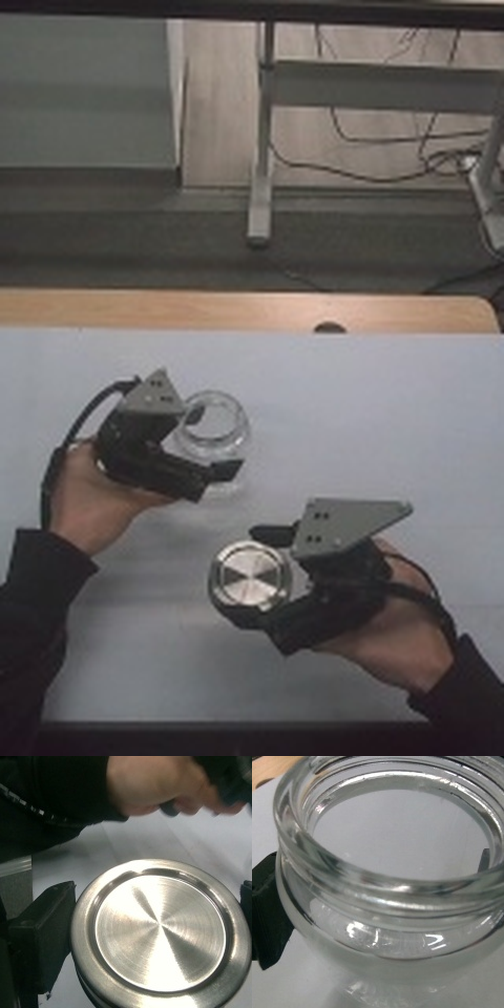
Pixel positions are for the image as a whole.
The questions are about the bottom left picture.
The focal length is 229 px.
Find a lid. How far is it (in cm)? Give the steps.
Location: (158, 931)
Opposite edges: (71, 933), (249, 933)
Span in the image = 249 - 71 = 178 px
Actual span ≈ 6.2 cm
Depth = focal length * actual span / span in the image = 229 * 6.2 / 178 = 8.0 cm
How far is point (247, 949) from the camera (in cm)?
7.7
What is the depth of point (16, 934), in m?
0.062
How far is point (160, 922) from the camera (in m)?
0.081
